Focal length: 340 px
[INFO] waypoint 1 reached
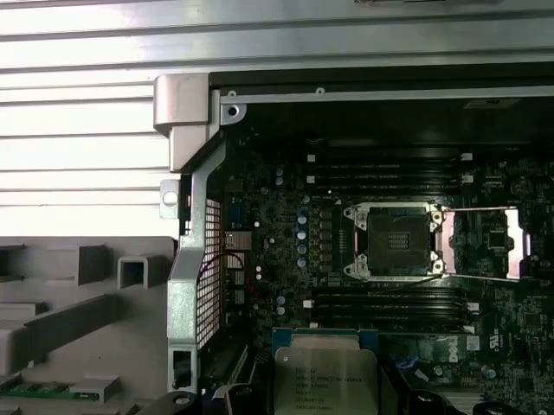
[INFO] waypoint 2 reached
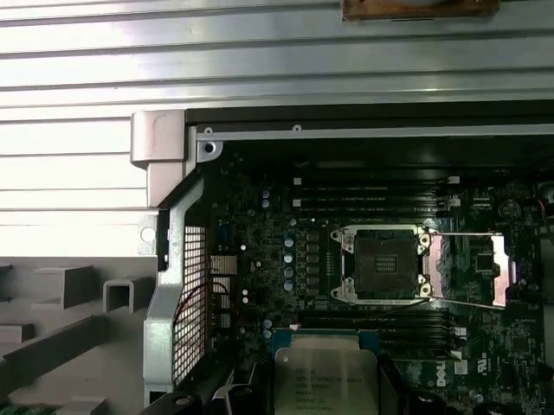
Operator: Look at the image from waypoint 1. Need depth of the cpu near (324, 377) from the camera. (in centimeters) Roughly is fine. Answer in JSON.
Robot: {"estimate_cm": 13}
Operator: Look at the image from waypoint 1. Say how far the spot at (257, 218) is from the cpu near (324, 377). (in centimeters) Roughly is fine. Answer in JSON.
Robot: {"estimate_cm": 21}
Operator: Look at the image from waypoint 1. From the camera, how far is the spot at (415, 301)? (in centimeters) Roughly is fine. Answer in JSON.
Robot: {"estimate_cm": 32}
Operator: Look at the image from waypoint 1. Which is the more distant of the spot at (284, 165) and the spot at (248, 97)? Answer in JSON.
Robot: {"estimate": "spot at (284, 165)"}
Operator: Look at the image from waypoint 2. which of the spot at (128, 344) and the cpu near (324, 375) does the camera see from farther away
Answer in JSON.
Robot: {"estimate": "spot at (128, 344)"}
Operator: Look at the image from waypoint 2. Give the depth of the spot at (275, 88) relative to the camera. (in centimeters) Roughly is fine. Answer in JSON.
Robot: {"estimate_cm": 36}
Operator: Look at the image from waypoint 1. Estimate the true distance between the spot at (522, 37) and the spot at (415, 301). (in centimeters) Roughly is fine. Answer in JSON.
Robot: {"estimate_cm": 29}
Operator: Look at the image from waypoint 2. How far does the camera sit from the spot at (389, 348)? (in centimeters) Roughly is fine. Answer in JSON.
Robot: {"estimate_cm": 32}
